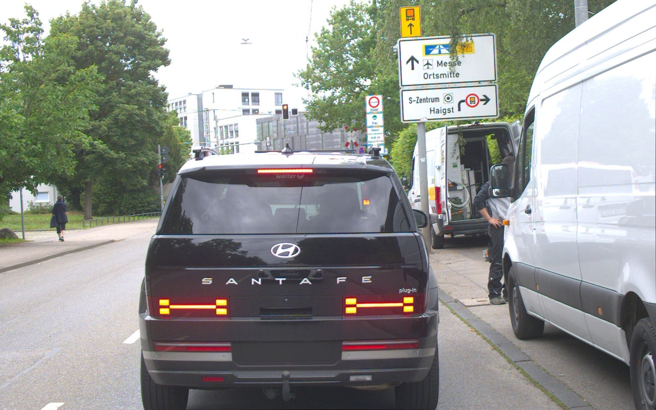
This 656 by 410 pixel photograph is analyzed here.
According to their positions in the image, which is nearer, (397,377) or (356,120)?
(397,377)

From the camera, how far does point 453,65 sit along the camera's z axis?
23.9 m

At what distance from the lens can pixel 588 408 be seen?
775cm

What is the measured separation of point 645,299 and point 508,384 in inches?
104

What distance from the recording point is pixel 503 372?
375 inches

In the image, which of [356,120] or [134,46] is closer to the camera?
[134,46]

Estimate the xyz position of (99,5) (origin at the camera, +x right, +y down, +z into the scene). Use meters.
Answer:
(-11.82, -10.11, 61.16)

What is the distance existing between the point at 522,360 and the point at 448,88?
662 inches

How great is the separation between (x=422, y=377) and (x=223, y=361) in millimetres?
1142

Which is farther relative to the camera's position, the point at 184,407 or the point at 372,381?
the point at 184,407

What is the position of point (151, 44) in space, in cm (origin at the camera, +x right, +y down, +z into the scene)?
(-940, -836, 6302)

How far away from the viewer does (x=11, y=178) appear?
122 feet

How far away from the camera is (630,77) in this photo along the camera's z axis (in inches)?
274

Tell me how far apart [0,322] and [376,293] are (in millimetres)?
8611

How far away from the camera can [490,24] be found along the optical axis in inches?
1034

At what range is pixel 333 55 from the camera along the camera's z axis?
64756 mm

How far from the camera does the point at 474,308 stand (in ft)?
45.9

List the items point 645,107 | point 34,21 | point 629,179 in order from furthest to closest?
1. point 34,21
2. point 629,179
3. point 645,107

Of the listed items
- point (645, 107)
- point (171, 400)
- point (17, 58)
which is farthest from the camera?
point (17, 58)

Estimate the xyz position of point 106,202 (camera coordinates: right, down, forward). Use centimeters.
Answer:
(-1381, 12, 7378)

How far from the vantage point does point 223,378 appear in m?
6.66

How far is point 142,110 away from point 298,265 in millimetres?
52879

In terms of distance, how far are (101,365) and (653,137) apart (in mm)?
5465
